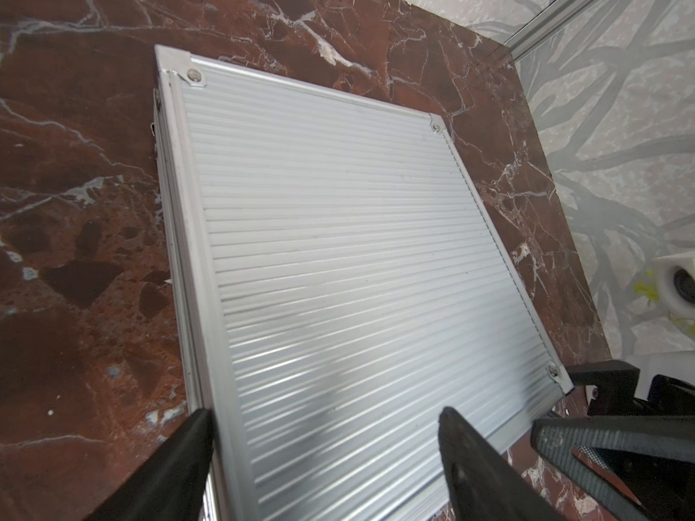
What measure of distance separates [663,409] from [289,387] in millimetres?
234

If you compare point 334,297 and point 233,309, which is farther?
point 334,297

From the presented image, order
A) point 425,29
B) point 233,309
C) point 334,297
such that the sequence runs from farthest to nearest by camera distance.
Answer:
point 425,29 → point 334,297 → point 233,309

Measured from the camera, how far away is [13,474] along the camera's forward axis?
0.114 metres

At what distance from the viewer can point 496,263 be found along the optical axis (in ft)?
0.677

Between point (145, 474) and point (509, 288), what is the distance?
8.19 inches

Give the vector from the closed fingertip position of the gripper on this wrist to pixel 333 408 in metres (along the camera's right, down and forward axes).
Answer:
(0.002, 0.004, 0.020)

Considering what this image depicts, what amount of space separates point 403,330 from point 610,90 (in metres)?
0.619

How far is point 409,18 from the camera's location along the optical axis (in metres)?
0.378

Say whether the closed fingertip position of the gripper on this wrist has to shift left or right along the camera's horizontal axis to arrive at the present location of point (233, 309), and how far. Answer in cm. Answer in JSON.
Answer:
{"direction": "left", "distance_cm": 3.5}

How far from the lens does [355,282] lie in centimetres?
13.6

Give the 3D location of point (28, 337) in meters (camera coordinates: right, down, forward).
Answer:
(-0.149, 0.034, 0.124)

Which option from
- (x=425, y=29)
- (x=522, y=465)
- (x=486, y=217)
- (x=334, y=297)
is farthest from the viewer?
(x=425, y=29)

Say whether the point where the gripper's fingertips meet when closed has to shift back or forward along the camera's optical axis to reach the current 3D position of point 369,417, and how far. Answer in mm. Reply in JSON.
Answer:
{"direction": "forward", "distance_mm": 25}

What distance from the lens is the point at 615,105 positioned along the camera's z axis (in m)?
0.512

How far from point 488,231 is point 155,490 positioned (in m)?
0.220

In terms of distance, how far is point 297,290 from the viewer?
0.121m

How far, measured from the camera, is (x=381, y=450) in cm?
11.9

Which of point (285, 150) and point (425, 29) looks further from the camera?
point (425, 29)

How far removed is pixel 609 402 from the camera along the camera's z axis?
0.683 ft

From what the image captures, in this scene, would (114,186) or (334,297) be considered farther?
(114,186)

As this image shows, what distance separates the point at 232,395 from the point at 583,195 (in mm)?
672

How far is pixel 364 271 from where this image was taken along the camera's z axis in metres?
0.142

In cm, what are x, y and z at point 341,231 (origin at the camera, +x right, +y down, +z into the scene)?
(-0.4, -1.3, 14.3)

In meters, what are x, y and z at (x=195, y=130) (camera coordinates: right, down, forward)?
(-0.067, -0.054, 0.123)

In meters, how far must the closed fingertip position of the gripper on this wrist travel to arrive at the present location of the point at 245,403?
0.029

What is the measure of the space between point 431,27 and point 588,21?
12.46 inches
